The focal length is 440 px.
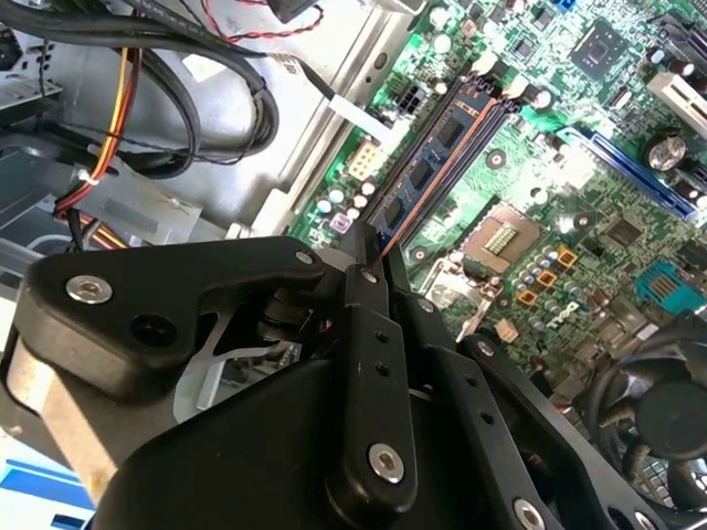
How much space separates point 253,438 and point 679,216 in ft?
1.003

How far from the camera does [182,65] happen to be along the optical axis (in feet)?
0.773

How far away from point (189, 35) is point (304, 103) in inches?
2.93

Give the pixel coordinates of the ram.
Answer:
(436,166)

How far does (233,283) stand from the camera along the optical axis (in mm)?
87

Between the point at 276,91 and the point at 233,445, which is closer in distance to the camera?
the point at 233,445

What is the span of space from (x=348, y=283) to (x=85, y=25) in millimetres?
147

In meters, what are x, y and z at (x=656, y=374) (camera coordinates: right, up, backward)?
(0.180, -0.066, -0.256)

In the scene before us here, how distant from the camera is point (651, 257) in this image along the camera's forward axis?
29.6cm

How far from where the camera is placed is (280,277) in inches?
3.93

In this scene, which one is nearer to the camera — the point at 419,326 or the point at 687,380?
the point at 419,326

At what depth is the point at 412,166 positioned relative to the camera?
248 millimetres

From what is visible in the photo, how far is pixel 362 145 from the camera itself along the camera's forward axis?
24.1 cm

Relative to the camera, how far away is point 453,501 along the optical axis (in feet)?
0.223

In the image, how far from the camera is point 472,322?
11.80 inches

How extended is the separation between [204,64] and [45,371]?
211 millimetres

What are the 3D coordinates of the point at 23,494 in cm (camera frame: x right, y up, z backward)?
(-11.7, -8.2, -15.5)

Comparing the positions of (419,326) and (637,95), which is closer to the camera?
(419,326)
